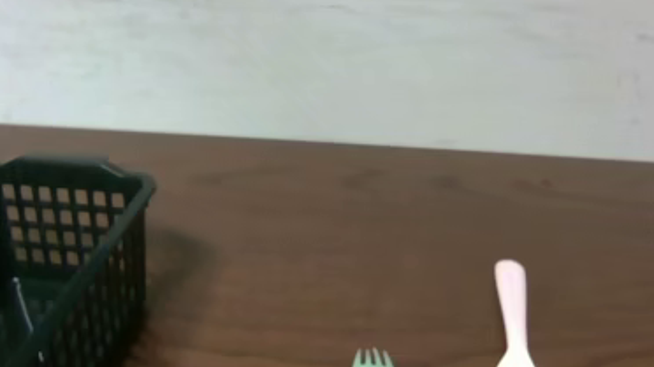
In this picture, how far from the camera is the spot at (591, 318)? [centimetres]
37.5 cm

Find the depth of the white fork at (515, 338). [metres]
0.350 m

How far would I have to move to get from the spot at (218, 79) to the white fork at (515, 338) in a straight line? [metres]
0.387 m

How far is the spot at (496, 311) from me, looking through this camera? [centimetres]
37.9 cm

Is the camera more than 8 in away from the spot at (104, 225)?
Yep

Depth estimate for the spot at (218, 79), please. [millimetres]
590 mm

